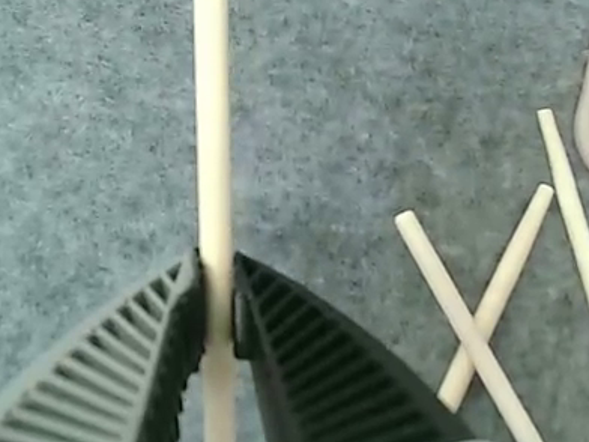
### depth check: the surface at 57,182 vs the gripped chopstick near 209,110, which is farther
The surface at 57,182

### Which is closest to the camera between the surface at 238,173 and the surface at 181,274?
The surface at 181,274

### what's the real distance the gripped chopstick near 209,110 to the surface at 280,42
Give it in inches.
3.2 inches

